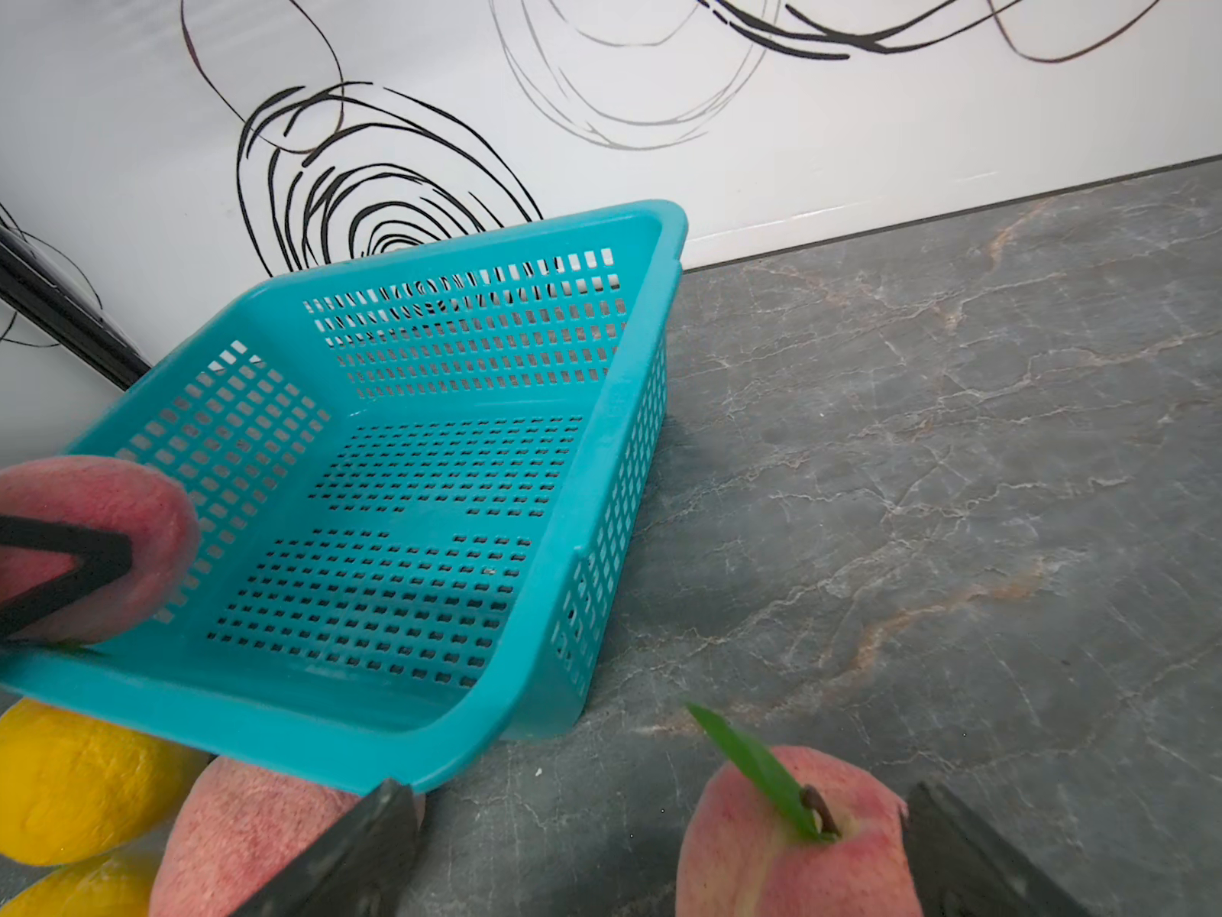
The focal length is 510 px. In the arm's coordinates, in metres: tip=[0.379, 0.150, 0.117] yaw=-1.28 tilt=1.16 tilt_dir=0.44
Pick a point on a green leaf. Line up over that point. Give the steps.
Green leaf: pixel (739, 746)
Spot straight below the gripper: (729, 793)
Gap right in the image: about 0.006 m
Gap up in the image: about 0.007 m
Image right, in the arm's axes = (cos(yaw), sin(yaw)) = (cos(-1.28), sin(-1.28)) = (0.287, -0.958)
Image up, in the arm's axes = (-sin(yaw), cos(yaw)) = (0.958, 0.287)
Move = gap right * image right + gap up * image up = 0.006 * (0.287, -0.958) + 0.007 * (0.958, 0.287) = (0.008, -0.004) m
Target = tip + move = (0.379, 0.150) + (0.008, -0.004) = (0.387, 0.146) m
Length of the move = sqrt(0.008^2 + (-0.004)^2) = 0.009 m
Already lined up (within 0.02 m)? 0.009 < 0.02, so yes
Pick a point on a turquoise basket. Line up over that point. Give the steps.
Turquoise basket: pixel (403, 422)
Spot straight below the gripper: (729, 793)
Gap right in the image: about -0.260 m
Gap up in the image: about 0.251 m
Image right, in the arm's axes = (cos(yaw), sin(yaw)) = (cos(-1.28), sin(-1.28)) = (0.287, -0.958)
Image up, in the arm's axes = (-sin(yaw), cos(yaw)) = (0.958, 0.287)
Move = gap right * image right + gap up * image up = -0.260 * (0.287, -0.958) + 0.251 * (0.958, 0.287) = (0.166, 0.321) m
Target = tip + move = (0.379, 0.150) + (0.166, 0.321) = (0.545, 0.471) m
Length of the move = sqrt(0.166^2 + 0.321^2) = 0.361 m
Already lined up (within 0.02 m)? 0.361 >= 0.02, so no
